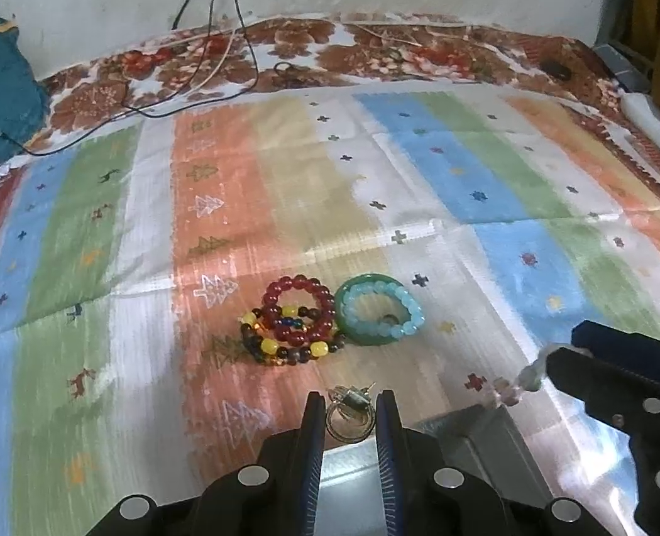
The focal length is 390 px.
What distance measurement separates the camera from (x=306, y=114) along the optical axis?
60.1 centimetres

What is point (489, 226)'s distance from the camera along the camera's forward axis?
42.3cm

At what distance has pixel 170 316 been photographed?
12.96 inches

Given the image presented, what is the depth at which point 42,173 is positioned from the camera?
50.4 centimetres

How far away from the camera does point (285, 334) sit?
0.318 m

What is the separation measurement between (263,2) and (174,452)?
0.990 meters

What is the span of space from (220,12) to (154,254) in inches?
30.15

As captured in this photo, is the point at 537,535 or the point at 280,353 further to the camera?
the point at 280,353

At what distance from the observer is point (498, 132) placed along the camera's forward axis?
611mm

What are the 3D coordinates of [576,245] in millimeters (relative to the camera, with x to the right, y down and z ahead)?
(313, -37, 422)

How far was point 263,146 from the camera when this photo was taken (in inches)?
20.69

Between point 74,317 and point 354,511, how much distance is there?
30.9 cm

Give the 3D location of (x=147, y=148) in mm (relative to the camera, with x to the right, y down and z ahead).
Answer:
(-278, -187, 525)

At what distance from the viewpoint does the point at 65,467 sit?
0.730 ft

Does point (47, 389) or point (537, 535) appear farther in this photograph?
point (47, 389)

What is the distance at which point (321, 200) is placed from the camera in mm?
447

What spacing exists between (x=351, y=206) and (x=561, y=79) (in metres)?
0.874

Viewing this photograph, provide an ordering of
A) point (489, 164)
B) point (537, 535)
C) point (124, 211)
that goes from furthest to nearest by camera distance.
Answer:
point (489, 164)
point (124, 211)
point (537, 535)

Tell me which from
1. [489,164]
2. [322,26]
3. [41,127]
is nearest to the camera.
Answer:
[489,164]

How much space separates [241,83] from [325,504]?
0.721 m

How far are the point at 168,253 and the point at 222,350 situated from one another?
0.138 m

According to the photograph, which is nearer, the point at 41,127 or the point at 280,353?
the point at 280,353

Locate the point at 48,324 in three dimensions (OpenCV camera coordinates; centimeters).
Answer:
(-28.7, 4.8, 31.4)
